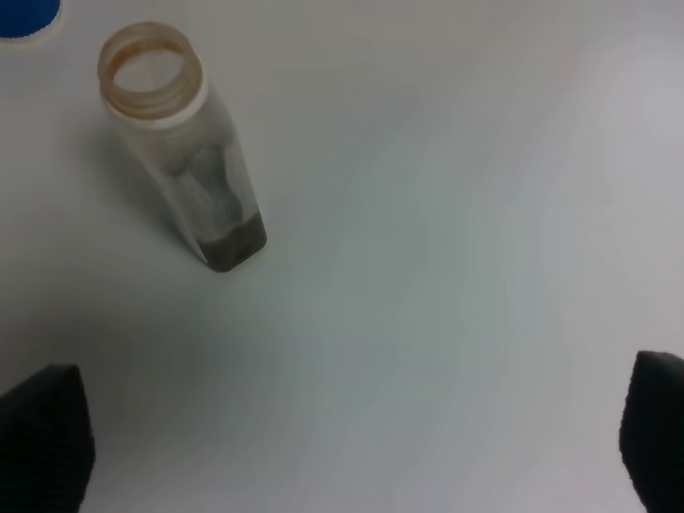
Question: Looking at this photo, is the spot at (x=663, y=73) or the spot at (x=432, y=301) farther from where the picture was taken?
Answer: the spot at (x=663, y=73)

Question: Nearer to camera: the spot at (x=262, y=339), or the spot at (x=79, y=115)?
Answer: the spot at (x=262, y=339)

Question: Is the spot at (x=134, y=302) at less than 30 inches from the camera? Write 1 for yes and 0 for no.
Answer: 1

Question: Distance from the spot at (x=472, y=242) to the spot at (x=262, y=339)?
Answer: 5.3 inches

Question: What's the distance to the spot at (x=472, y=242) from the camera position?
Answer: 14.9 inches

Question: Find the depth of the spot at (x=586, y=172).
Answer: 15.6 inches

